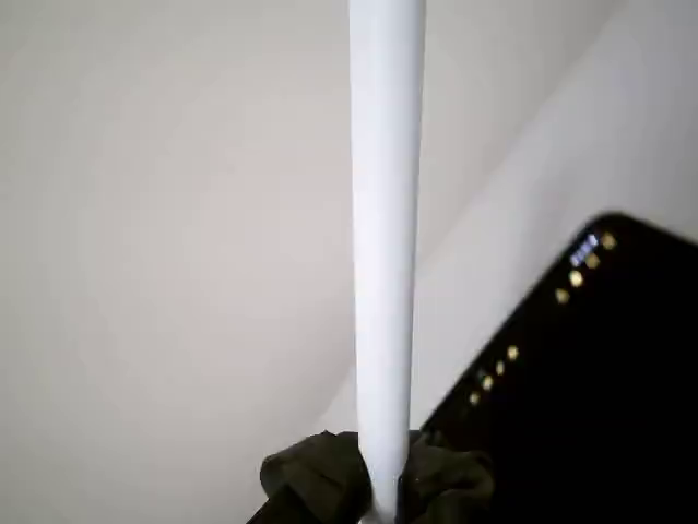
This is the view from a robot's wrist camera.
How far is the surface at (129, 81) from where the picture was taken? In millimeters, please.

262

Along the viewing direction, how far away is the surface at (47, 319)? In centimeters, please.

29.3

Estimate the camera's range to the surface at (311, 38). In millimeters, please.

264

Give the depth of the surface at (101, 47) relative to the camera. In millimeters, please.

257

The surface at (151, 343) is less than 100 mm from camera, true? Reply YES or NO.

NO

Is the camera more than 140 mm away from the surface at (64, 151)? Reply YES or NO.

YES

